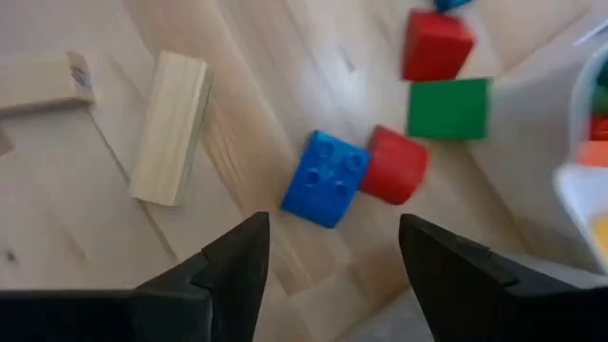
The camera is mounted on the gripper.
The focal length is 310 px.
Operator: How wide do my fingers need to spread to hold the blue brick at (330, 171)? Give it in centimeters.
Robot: 3.3 centimeters
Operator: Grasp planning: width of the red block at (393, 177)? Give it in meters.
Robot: 0.030 meters
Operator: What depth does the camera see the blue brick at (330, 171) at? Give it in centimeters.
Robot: 15.7 centimeters
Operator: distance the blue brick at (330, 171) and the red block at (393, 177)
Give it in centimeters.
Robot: 3.3 centimeters
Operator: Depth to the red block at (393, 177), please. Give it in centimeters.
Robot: 15.9 centimeters
